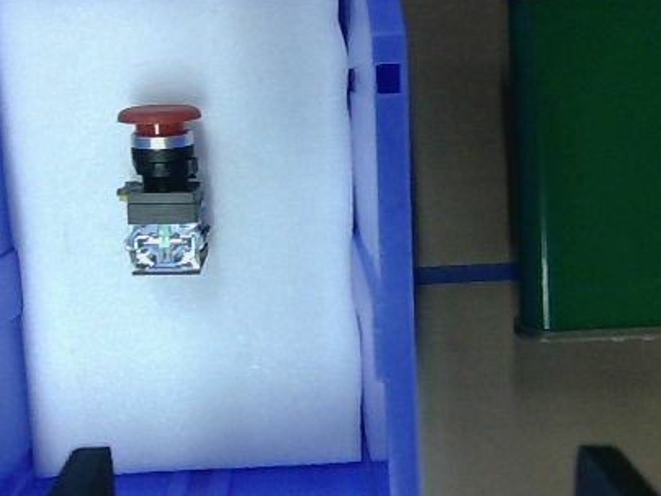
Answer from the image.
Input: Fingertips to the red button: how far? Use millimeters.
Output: 212 millimeters
